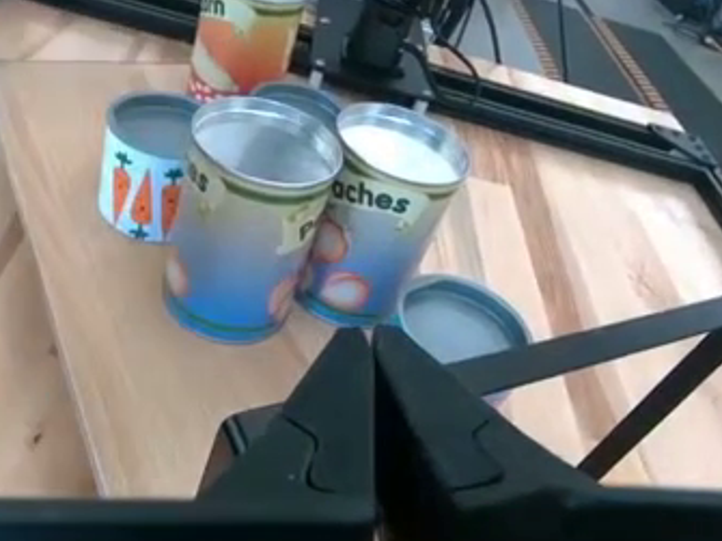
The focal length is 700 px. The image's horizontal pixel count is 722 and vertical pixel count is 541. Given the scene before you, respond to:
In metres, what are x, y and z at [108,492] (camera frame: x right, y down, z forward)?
(-0.098, 0.086, 0.265)

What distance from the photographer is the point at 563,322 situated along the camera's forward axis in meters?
0.517

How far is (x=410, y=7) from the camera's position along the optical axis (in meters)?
0.645

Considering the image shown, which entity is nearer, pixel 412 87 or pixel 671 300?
pixel 671 300

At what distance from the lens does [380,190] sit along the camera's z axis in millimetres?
320

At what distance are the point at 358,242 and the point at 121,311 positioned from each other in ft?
0.393

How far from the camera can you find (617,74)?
3.578 m

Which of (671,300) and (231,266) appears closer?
(231,266)

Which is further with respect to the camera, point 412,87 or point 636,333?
point 412,87

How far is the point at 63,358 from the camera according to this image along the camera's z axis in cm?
30.6

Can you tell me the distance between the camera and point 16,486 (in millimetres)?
297

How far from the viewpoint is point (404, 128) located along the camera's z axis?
347mm

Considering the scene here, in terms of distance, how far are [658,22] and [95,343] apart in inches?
193.36

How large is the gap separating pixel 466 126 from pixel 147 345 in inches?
18.40

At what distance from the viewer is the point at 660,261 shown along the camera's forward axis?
0.625 m

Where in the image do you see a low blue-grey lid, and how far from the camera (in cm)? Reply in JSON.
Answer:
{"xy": [455, 311], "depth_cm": 33.0}

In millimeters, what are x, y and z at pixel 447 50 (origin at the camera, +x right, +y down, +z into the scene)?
(97, -252, 808)

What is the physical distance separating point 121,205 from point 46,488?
145 mm

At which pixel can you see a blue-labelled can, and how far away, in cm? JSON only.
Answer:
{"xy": [251, 216], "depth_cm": 28.9}
